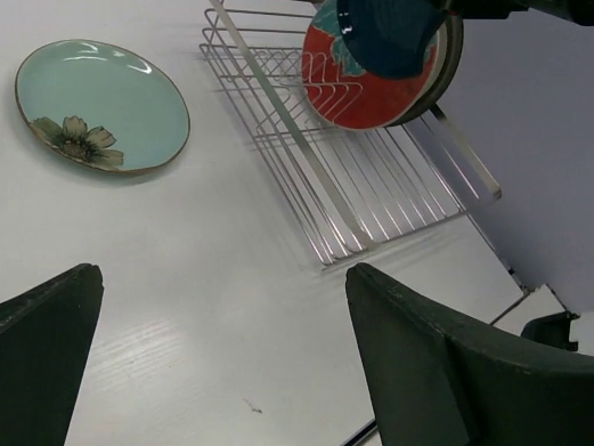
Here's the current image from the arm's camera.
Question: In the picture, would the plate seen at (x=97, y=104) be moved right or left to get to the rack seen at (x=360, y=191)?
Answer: Right.

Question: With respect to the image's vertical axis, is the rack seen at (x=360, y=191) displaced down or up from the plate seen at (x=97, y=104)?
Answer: Down.

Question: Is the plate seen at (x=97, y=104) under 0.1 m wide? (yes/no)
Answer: No.

